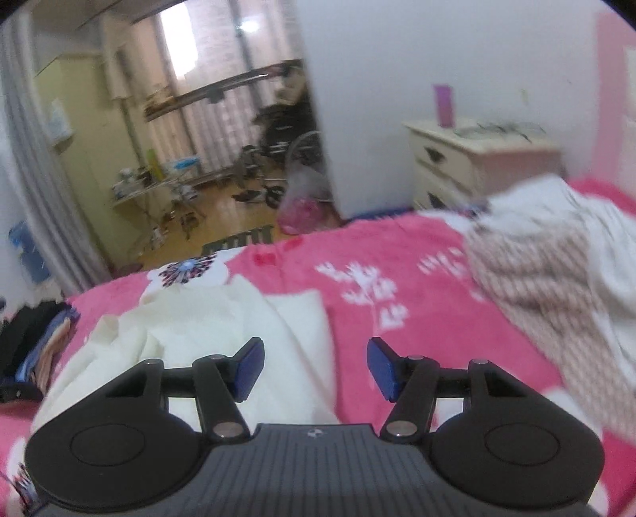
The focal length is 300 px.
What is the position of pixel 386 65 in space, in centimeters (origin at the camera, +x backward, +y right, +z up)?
(-101.1, 29.9, 89.1)

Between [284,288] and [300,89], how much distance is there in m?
1.347

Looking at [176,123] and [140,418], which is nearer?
[140,418]

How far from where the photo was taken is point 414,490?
0.039 m

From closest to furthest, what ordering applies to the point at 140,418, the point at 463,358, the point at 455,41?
the point at 140,418 < the point at 463,358 < the point at 455,41

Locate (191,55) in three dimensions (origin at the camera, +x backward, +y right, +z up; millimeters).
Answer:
(-2145, -1230, 2162)

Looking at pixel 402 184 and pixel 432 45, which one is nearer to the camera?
pixel 432 45

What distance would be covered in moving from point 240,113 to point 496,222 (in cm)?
278.2

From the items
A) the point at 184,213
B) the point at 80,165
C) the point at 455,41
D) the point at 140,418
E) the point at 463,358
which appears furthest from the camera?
the point at 184,213

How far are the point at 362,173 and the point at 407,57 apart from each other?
1.963 ft

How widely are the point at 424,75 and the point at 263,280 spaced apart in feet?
3.845

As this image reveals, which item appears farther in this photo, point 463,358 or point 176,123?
point 176,123

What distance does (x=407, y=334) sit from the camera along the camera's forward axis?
0.320 metres

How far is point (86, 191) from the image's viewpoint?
1388 mm

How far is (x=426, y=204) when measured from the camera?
43.59 inches

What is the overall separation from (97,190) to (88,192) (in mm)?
88

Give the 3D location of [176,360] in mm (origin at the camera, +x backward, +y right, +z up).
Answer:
(-324, -170, -104)

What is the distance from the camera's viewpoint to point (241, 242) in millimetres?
1038

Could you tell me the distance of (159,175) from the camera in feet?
5.474

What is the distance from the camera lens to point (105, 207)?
156.1 centimetres

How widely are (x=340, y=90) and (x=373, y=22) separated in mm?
367

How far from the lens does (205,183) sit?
2.801m

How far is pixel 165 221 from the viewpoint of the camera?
226.0 centimetres
